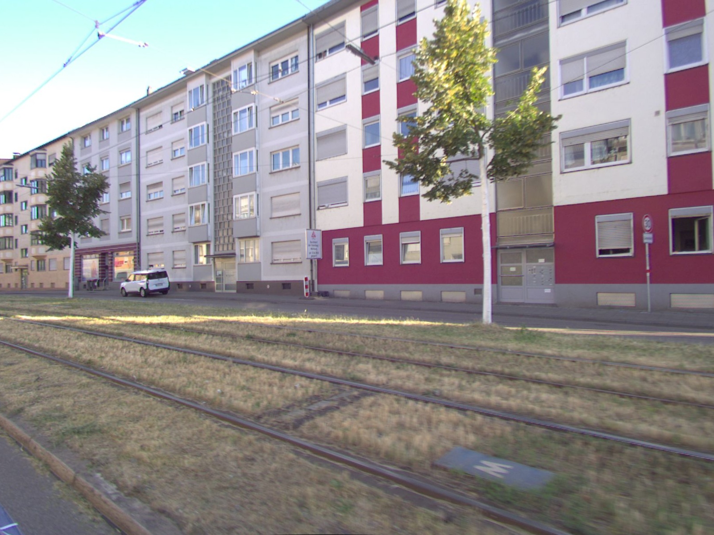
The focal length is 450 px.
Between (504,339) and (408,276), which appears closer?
(504,339)

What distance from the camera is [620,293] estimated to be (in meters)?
16.5

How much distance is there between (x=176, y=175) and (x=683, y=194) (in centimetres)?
3054

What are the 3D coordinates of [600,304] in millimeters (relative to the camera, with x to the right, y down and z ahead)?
(8808, 1291, 16843)

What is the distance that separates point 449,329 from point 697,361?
14.9ft

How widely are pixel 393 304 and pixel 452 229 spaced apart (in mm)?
4277

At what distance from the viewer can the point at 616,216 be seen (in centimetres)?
1653

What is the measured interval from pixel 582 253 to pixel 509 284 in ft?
9.72

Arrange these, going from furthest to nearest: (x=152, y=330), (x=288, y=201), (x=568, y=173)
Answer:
(x=288, y=201), (x=568, y=173), (x=152, y=330)

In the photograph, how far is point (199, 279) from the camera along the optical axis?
103 ft

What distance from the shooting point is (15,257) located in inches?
2020

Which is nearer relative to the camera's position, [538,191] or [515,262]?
[515,262]

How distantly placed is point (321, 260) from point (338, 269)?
127 centimetres

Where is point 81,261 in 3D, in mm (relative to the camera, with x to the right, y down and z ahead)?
(-27297, -538, 42250)

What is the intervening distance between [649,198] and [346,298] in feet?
44.4

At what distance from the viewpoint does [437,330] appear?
946 cm

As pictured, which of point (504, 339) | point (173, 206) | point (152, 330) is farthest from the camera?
point (173, 206)

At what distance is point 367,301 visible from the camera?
21.5 meters

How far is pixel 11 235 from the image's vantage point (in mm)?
51868

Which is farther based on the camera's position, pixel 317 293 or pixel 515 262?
pixel 317 293

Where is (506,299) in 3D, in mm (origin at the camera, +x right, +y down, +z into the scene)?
(6160, 1280, 18950)

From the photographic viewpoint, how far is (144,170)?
3577 centimetres

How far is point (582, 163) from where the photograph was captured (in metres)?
17.2
